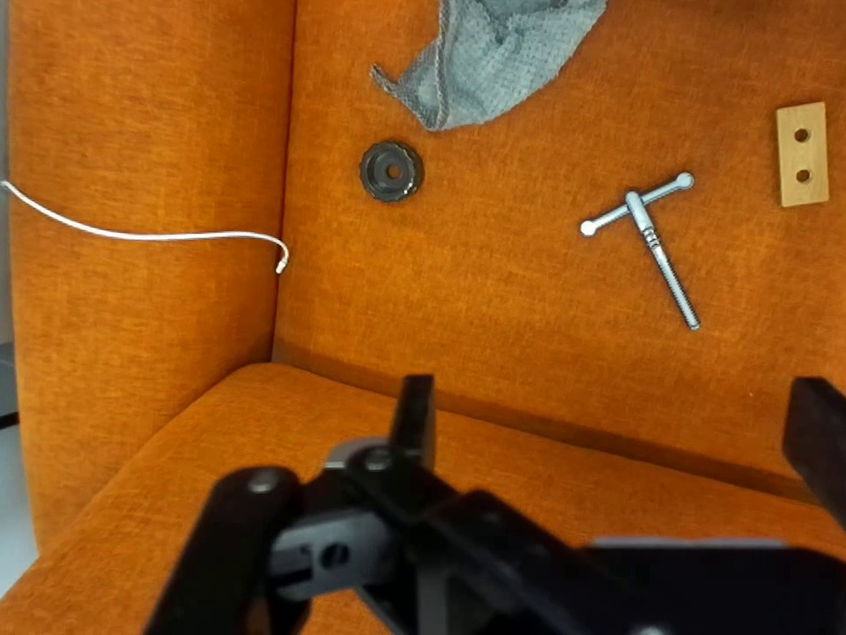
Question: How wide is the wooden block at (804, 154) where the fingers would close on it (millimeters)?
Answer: About 42 mm.

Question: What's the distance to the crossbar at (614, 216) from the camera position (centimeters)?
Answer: About 64.2 cm.

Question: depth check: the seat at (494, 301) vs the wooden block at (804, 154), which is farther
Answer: The seat.

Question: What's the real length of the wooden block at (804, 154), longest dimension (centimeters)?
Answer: About 8.8 cm.

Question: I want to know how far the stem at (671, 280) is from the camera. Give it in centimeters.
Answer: About 64.5 cm.

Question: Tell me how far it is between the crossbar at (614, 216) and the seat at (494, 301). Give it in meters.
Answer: About 0.153 m.

